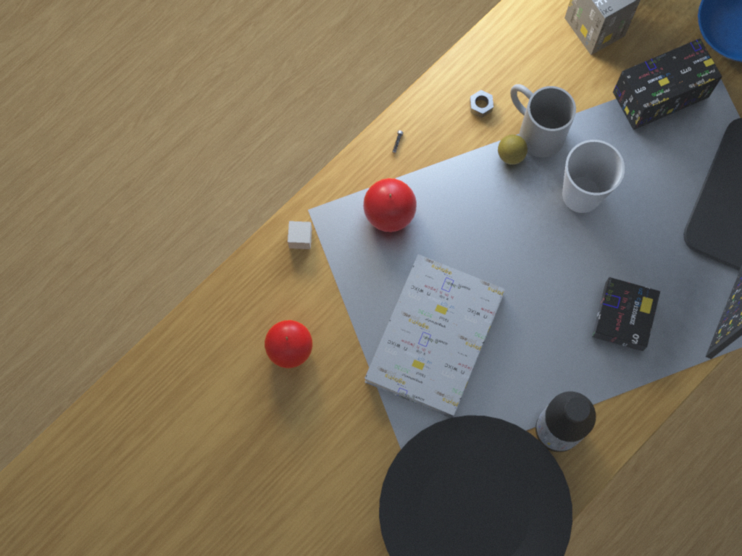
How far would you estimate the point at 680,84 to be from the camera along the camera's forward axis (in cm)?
175.1

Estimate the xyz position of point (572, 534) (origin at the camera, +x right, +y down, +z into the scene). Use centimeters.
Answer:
(39.2, 49.9, 241.5)

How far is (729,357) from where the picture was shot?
8.229 ft

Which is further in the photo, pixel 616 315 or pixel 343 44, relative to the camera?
pixel 343 44

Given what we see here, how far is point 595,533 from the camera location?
95.10 inches

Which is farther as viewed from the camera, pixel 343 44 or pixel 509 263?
pixel 343 44

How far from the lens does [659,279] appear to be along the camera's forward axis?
1752 millimetres

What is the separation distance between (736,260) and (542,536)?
478 mm

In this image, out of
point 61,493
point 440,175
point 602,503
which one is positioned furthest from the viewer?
point 602,503

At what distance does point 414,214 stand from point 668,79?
0.407 m

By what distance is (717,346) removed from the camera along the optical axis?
159.5 centimetres

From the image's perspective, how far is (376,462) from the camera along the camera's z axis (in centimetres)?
168.4

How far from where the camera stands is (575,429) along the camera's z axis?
1.560 meters

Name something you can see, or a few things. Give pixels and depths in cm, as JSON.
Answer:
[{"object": "block", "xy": [299, 234], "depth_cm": 173.9}, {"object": "cup", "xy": [591, 174], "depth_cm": 177.5}]

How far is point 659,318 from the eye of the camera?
1737mm

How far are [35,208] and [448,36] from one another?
0.952m

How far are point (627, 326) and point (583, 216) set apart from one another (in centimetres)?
17.8

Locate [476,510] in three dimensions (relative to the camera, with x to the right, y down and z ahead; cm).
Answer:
(14.1, 31.1, 166.3)
